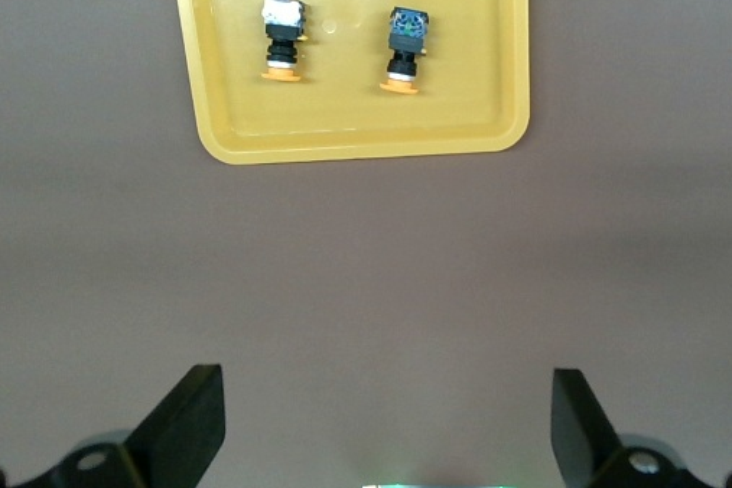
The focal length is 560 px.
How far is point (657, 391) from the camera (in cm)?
66.0
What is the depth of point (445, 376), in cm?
66.0
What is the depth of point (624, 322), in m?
0.638
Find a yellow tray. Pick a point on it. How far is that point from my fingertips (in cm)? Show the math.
Where the fingertips would meet: at (394, 380), depth ≈ 16.4 cm
Yellow tray: at (355, 127), depth ≈ 59.1 cm
Forward = object depth − fingertip depth = 59.1 − 16.4 = 42.7 cm
Right of the fingertips ≈ -6.8 cm
Down from the fingertips ≈ -11.2 cm
Straight-line distance = √(forward² + right² + down²) = √(42.7² + (-6.8)² + (-11.2)²) = 44.7 cm
